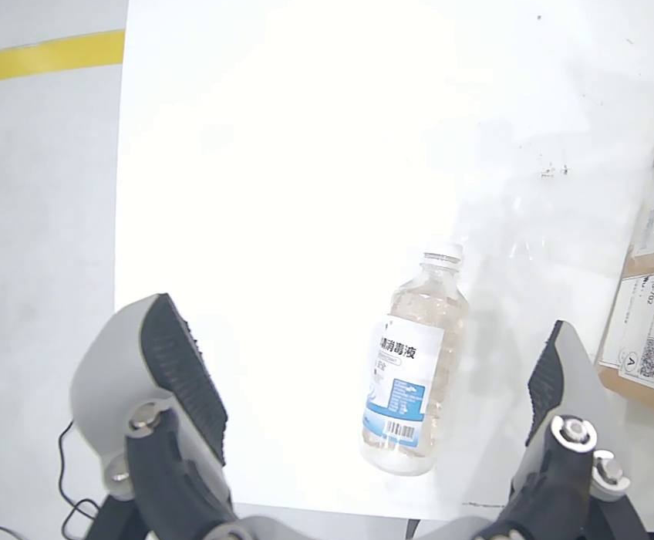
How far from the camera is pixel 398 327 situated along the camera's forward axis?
0.876 feet

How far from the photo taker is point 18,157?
117.2 cm

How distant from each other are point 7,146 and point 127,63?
1.098m

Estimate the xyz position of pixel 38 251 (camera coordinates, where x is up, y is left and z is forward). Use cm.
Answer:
(5.2, 83.5, 112.9)

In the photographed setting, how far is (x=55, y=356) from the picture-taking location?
1.089 metres

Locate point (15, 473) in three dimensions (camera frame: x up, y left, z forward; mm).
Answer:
(-606, 942, 1088)

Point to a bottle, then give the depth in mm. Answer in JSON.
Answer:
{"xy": [412, 375], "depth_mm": 255}

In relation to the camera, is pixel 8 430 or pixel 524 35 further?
pixel 8 430

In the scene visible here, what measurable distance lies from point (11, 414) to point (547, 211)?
1.468 metres

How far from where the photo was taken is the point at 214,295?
1.203ft

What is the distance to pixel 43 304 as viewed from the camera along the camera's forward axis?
1.111 meters

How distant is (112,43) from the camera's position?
114.8cm

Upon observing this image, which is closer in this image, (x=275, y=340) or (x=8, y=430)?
(x=275, y=340)

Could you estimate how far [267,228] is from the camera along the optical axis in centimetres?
36.2

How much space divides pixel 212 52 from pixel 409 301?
314 mm

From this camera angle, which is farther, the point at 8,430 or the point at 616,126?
the point at 8,430

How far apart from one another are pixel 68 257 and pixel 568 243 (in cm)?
124.1

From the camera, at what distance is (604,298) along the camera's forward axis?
11.51 inches
